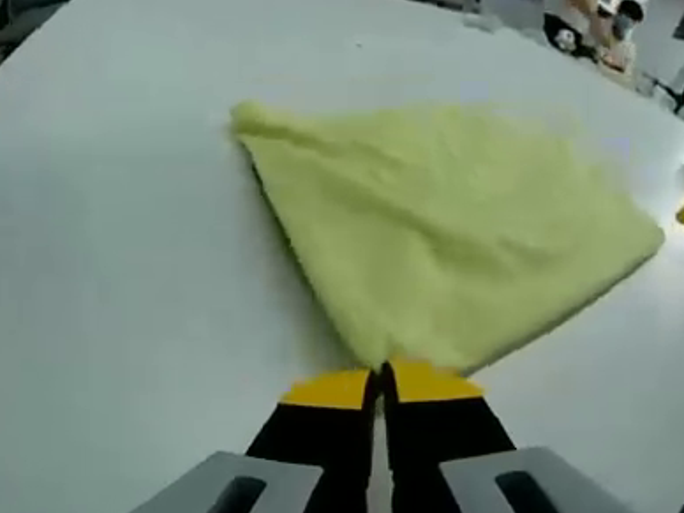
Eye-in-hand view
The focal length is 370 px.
> How much larger is the depth of the point at column 353, row 90 than that of the white tabletop near column 76, row 247, in cm? Write numbers in words.
Nineteen centimetres
> Of the point at column 178, row 318 and the point at column 134, row 171, which is a longer way from the camera?
The point at column 134, row 171
> Could you estimate how far the point at column 166, row 337 is from the camera, in cm? Write numbers in words.
Fifteen centimetres
> The point at column 353, row 90 from the white tabletop near column 76, row 247, distance, in cm? Write numbers in words.
Twenty-nine centimetres
> What's the camera depth reading for the point at column 663, row 205, in cm? Write numbers in words.
Thirty-six centimetres
